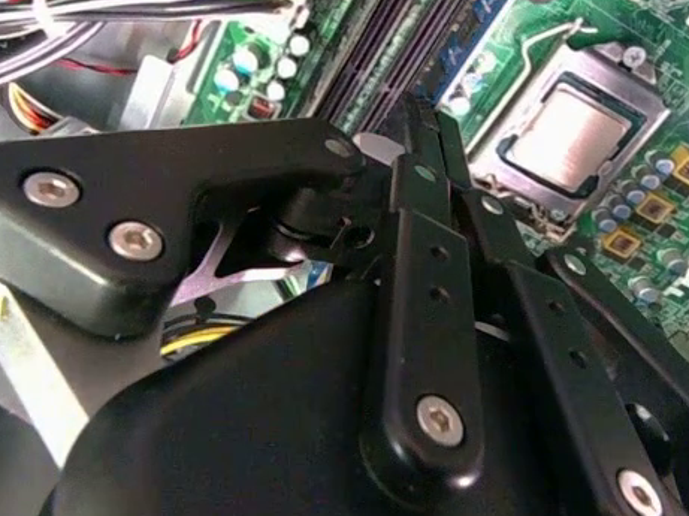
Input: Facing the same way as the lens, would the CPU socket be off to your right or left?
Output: right
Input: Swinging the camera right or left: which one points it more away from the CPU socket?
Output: left
